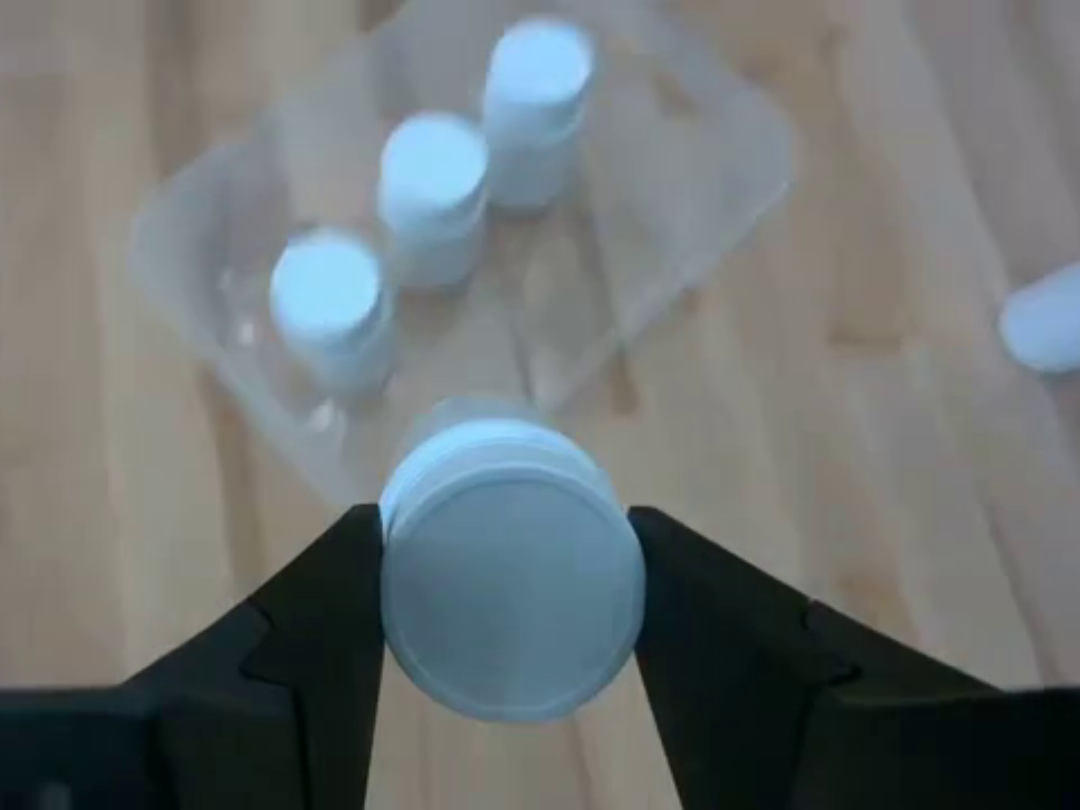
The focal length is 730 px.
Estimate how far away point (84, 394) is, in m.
0.318
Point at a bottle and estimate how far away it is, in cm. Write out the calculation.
Position in the image: (545, 59)
Opposite edges: (483, 104), (580, 123)
Size in the image = √((580 − 483)² + (123 − 104)²) = 99 px
Real size ≈ 3.8 cm
Distance = focal length × real size / size in the image = 730 × 3.8 / 99 = 28.0 cm
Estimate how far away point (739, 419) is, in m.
0.319
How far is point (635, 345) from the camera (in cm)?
32.6
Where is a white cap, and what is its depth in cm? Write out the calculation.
Position in the image: (514, 577)
Opposite edges: (510, 419), (516, 720)
Size in the image = √((516 − 510)² + (720 − 419)²) = 301 px
Real size ≈ 4.3 cm
Distance = focal length × real size / size in the image = 730 × 4.3 / 301 = 10.4 cm
